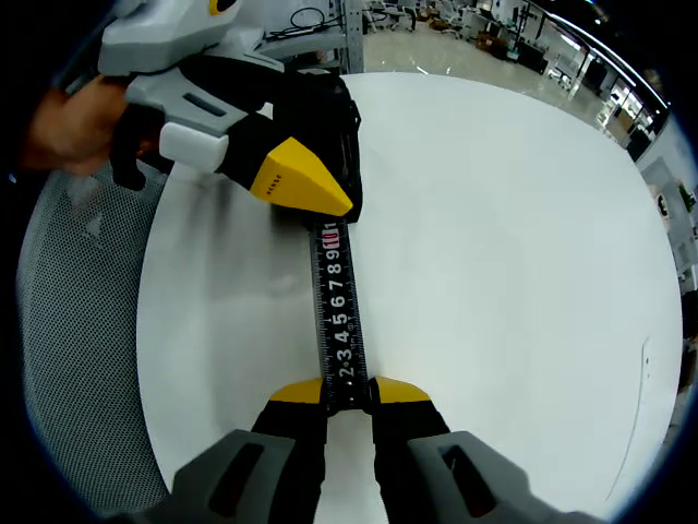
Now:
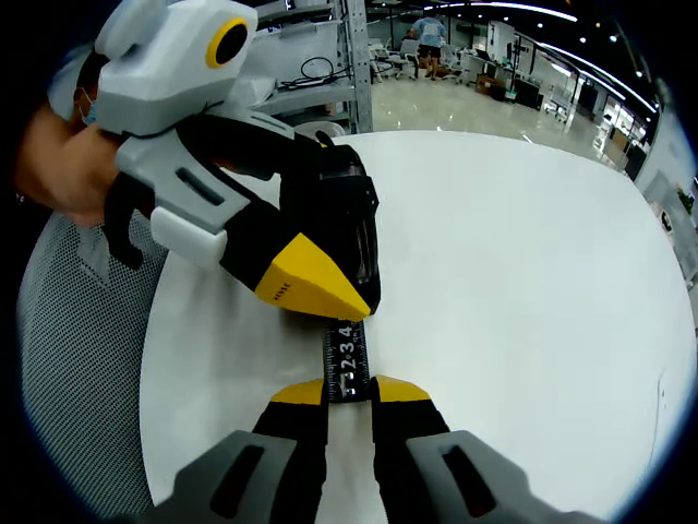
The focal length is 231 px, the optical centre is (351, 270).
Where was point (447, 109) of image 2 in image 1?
[445, 62]
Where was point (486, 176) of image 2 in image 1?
[473, 116]
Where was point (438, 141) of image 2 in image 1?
[432, 85]
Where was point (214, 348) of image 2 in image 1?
[208, 269]
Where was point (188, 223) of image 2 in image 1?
[193, 131]
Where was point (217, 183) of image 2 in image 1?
[219, 102]
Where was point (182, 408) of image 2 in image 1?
[177, 335]
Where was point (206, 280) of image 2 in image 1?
[201, 205]
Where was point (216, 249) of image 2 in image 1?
[219, 150]
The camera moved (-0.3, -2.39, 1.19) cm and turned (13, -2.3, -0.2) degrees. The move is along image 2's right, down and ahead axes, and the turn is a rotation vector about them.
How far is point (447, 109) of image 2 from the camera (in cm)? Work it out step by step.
Match in image 1: (445, 62)
Lens distortion: too large to triangulate
Estimated depth ≈ 215.6 cm
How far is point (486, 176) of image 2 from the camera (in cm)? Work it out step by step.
Match in image 1: (473, 116)
Lens distortion: too large to triangulate
Estimated depth ≈ 21.5 cm
